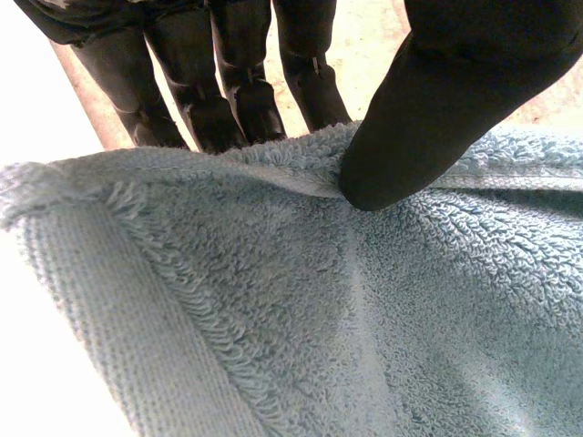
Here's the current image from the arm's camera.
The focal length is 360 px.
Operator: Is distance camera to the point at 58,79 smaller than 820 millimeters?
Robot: Yes
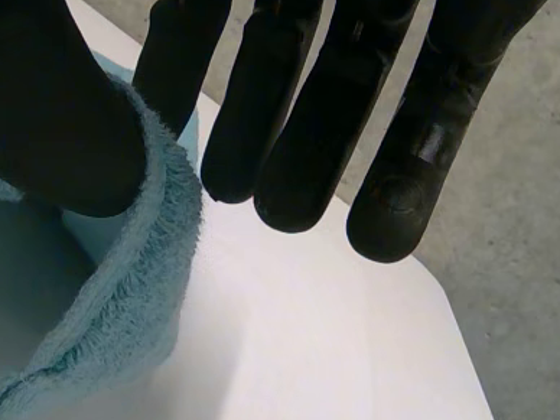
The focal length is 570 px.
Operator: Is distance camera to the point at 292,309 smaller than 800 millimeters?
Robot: Yes
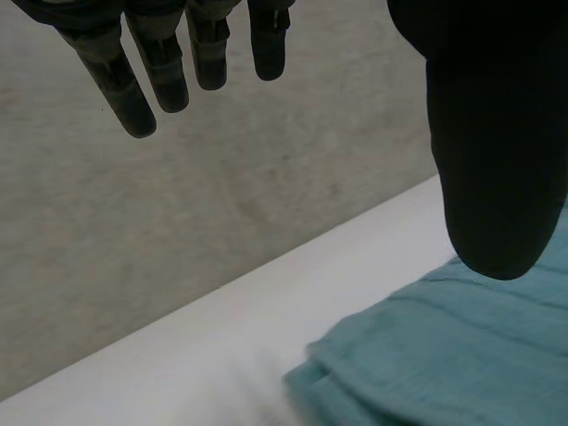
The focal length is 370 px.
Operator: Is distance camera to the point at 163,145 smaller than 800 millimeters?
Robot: Yes
